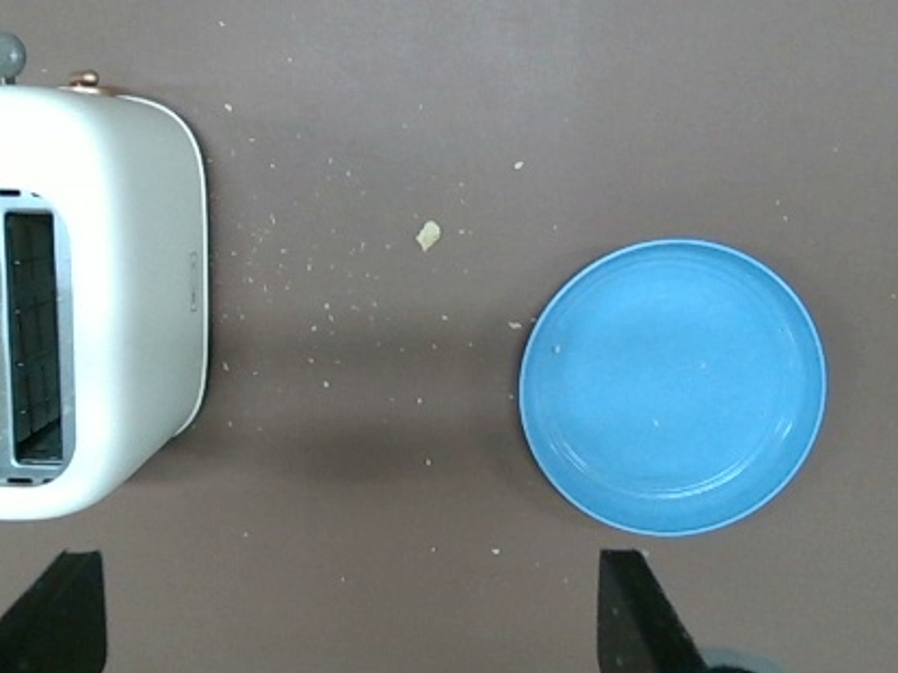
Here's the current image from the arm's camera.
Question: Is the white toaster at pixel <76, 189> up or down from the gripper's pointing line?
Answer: It's up in the gripper's frame.

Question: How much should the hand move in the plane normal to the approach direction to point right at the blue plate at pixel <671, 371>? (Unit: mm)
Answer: Move the gripper 186 millimetres to the right and 52 millimetres down.

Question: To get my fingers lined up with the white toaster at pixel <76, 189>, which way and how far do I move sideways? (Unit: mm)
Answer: Looks like 149 millimetres to the left.

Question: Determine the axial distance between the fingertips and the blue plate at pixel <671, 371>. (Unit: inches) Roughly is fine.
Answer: 15 inches.

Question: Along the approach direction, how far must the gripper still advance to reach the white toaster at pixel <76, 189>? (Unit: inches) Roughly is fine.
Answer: 10 inches.

